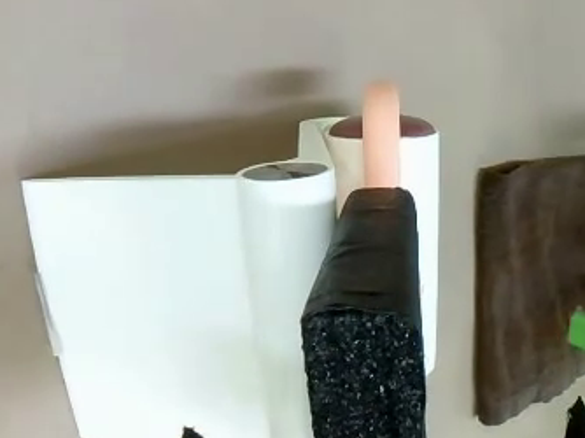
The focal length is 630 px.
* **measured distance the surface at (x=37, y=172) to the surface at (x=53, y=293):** 0.042 m
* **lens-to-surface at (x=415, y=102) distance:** 0.296 m
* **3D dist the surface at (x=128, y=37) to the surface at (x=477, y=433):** 0.315 m
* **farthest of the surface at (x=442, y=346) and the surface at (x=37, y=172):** the surface at (x=442, y=346)
